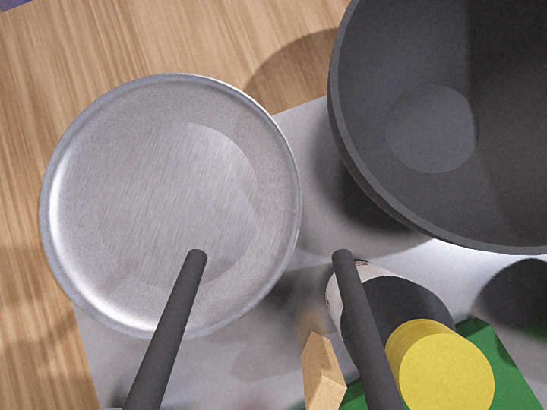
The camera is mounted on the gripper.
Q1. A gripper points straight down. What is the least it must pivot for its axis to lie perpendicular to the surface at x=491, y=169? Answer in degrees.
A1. About 30 degrees

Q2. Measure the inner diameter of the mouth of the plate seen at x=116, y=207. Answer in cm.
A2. About 20cm

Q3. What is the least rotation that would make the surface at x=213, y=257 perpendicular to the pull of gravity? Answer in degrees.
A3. About 0 degrees

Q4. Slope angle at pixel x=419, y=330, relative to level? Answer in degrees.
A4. About 90 degrees

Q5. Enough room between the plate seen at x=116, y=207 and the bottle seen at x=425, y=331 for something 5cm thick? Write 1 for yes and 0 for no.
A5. 0

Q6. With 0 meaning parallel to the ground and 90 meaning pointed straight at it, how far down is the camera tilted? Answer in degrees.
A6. About 84 degrees

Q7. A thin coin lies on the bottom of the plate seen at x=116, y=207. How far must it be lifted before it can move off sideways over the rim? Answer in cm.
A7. About 2cm

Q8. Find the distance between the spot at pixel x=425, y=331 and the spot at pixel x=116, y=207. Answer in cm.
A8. About 22cm

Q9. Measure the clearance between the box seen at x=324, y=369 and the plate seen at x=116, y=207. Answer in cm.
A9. About 5cm

